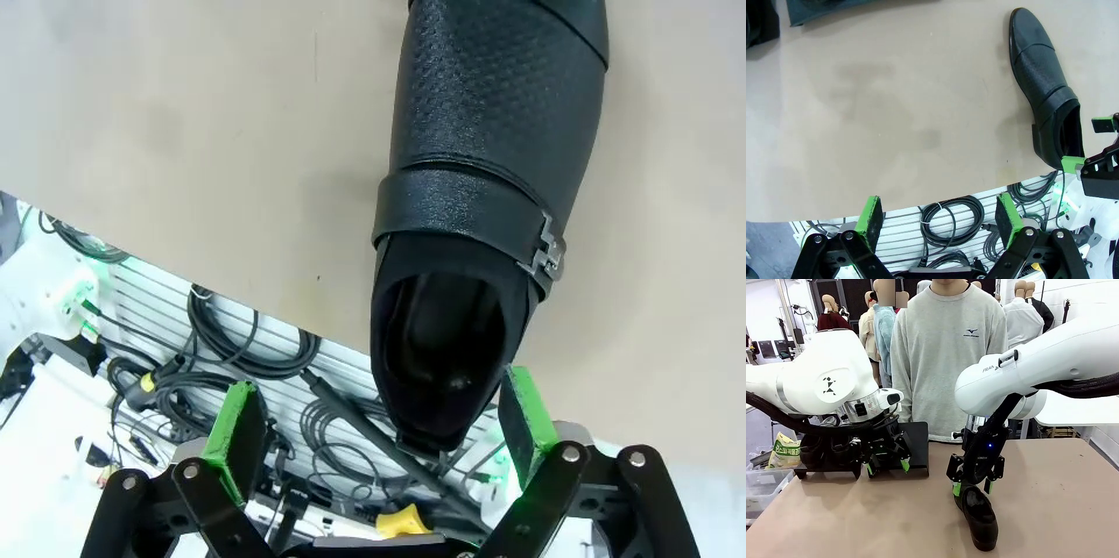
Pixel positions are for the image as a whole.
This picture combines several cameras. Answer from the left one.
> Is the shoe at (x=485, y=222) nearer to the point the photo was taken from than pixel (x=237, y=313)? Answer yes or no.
yes
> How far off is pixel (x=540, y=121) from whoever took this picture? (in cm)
The camera is 13.8 centimetres from pixel (x=540, y=121).
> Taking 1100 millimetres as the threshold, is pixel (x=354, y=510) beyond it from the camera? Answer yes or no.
no
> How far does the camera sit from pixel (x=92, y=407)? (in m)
It's about 0.775 metres away.
